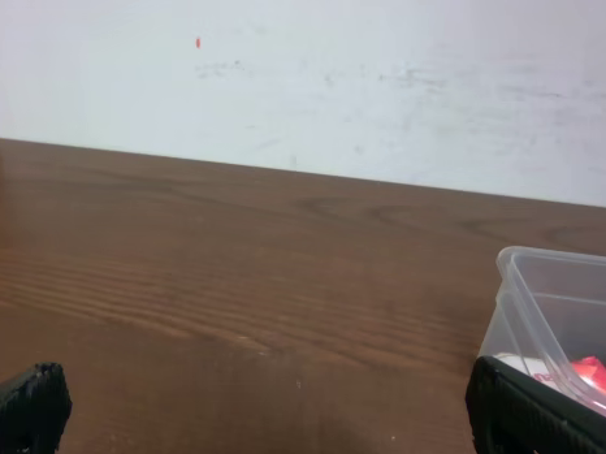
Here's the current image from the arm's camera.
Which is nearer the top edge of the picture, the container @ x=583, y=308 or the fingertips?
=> the container @ x=583, y=308
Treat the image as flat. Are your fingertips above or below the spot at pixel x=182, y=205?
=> below
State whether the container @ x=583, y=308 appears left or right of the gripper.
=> right
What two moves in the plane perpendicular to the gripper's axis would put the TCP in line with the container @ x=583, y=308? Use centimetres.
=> right: 23.8 and down: 11.3
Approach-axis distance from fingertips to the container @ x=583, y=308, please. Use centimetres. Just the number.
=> 18.0
